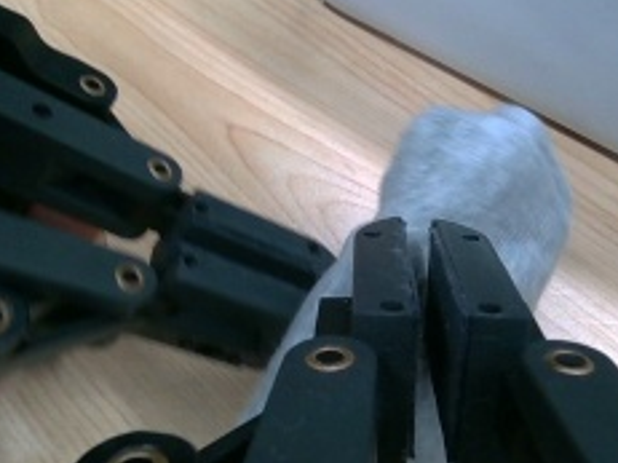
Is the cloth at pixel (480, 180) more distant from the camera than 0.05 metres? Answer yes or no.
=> yes
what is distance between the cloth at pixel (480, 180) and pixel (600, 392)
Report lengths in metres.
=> 0.044
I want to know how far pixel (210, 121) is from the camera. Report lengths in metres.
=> 0.199
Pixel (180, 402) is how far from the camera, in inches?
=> 5.7
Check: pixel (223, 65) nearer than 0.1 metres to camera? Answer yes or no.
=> no
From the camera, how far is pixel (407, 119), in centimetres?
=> 19.1
